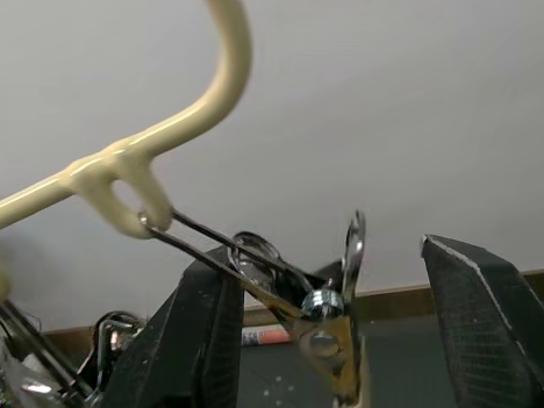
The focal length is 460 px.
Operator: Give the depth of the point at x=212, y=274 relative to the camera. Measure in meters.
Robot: The camera sees the point at x=212, y=274 at a depth of 0.082 m.
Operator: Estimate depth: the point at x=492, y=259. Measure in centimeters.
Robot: The distance between the lens and the point at x=492, y=259 is 7.9 cm.
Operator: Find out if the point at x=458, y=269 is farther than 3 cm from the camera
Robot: yes
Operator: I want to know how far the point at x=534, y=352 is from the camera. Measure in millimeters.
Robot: From where the picture was taken, the point at x=534, y=352 is about 60 mm away.
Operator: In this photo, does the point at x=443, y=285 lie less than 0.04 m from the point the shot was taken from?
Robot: no
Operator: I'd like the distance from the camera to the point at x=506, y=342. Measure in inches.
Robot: The z-distance from the camera to the point at x=506, y=342 is 2.5 in.
